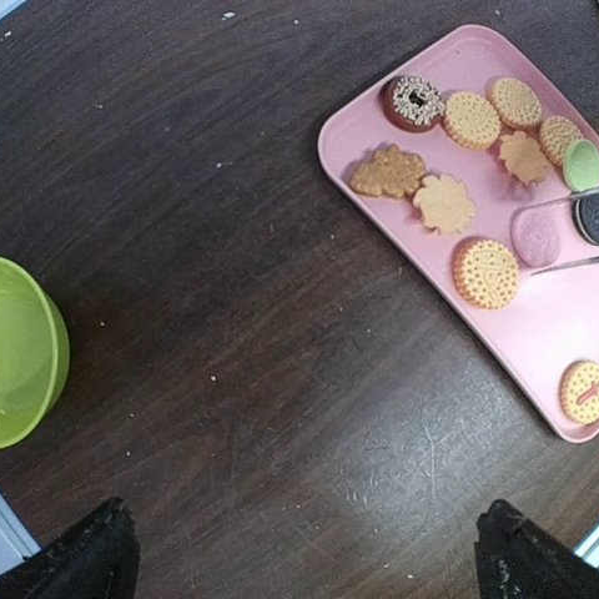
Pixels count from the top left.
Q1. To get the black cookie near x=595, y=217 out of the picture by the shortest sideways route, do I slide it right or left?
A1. Right.

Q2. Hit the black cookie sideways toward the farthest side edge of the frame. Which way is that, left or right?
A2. Left.

